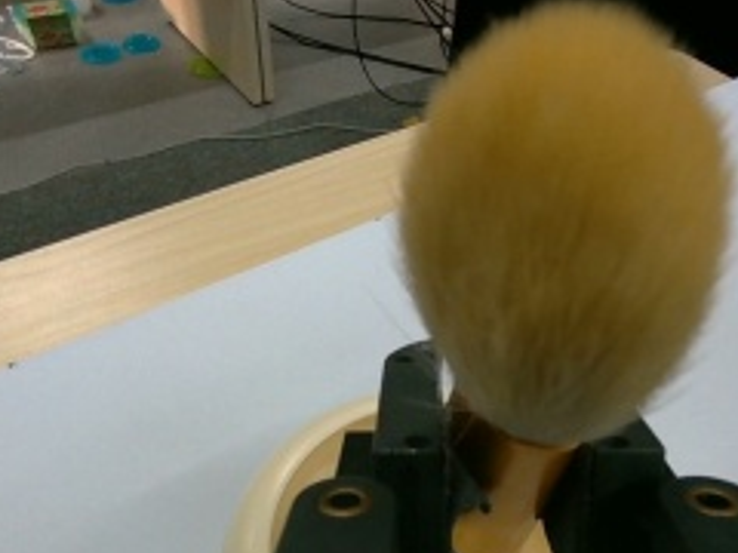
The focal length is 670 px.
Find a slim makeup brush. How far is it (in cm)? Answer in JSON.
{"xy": [561, 213], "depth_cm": 5.7}
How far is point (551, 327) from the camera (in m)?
0.061
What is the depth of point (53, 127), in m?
1.560
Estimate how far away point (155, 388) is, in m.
0.297
